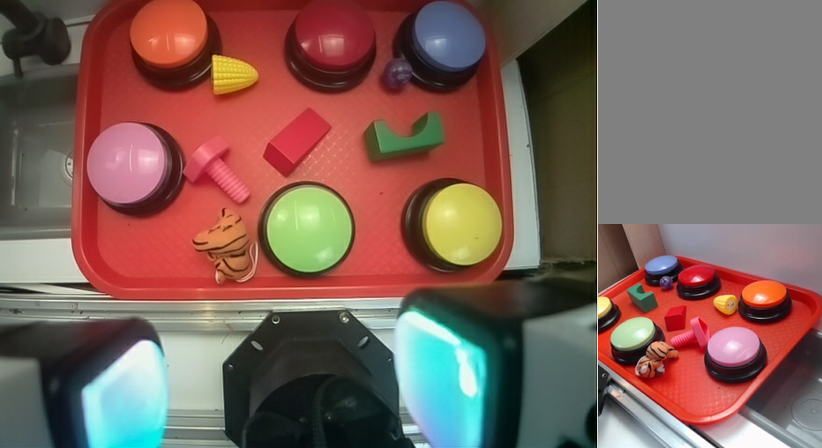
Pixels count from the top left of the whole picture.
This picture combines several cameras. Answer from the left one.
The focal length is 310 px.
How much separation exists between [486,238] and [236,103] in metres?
0.255

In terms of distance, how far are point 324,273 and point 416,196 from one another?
0.110 m

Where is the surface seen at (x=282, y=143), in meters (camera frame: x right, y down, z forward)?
(-0.001, -0.075, 0.271)

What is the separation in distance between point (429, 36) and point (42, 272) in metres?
0.426

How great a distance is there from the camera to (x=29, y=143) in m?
0.293

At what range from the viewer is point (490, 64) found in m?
0.284

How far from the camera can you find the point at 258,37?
295 mm

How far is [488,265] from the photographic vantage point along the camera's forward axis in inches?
10.91

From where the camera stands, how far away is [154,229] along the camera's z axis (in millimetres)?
285

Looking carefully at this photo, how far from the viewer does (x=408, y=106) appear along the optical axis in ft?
0.970

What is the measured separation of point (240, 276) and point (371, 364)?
0.138 meters

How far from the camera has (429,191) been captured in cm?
27.3

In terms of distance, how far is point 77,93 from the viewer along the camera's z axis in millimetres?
279

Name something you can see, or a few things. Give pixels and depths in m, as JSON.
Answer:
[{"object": "tray", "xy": [299, 279], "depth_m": 0.282}, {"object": "green block", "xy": [403, 139], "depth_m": 0.262}, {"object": "green button", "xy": [306, 229], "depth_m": 0.255}, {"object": "blue button", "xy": [448, 35], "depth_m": 0.262}]

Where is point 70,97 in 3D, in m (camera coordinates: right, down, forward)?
(-0.218, -0.133, 0.295)
